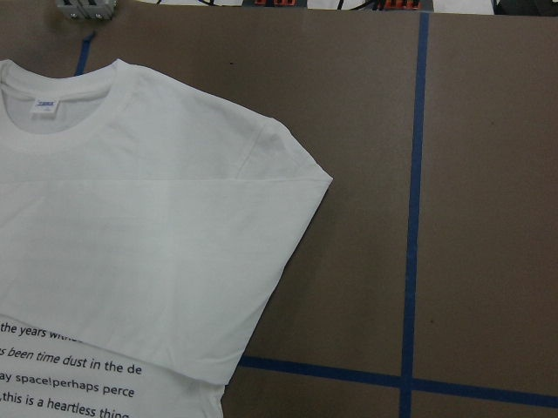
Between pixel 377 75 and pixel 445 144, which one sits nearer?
pixel 445 144

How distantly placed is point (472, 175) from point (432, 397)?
0.22 metres

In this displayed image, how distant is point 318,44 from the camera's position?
1.529 feet

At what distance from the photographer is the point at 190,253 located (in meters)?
0.41

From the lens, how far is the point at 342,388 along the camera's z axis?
367mm

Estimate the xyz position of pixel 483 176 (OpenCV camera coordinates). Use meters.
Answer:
(0.206, -0.032, 0.408)

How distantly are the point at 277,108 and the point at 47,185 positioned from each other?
0.27m

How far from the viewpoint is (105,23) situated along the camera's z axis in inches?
19.66

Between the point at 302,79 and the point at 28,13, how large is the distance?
37.1 cm

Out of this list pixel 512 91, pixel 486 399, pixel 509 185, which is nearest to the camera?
pixel 486 399

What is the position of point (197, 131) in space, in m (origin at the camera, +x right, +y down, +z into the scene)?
(-0.092, -0.086, 0.450)

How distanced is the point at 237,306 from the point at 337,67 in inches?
11.20

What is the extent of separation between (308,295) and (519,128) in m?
0.28

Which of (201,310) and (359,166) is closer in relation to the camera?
(201,310)

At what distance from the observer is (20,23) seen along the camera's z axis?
51.3 cm

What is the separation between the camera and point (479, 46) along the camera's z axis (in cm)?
44.6

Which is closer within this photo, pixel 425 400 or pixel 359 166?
pixel 425 400

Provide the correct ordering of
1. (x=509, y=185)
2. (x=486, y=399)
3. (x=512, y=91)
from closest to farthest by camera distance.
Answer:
(x=486, y=399) < (x=509, y=185) < (x=512, y=91)

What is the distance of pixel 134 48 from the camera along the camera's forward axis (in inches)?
19.19

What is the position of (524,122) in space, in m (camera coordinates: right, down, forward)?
(0.254, -0.089, 0.419)

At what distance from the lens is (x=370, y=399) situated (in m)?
0.36

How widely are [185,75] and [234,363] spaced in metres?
0.32

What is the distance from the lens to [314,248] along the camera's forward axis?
1.324 ft
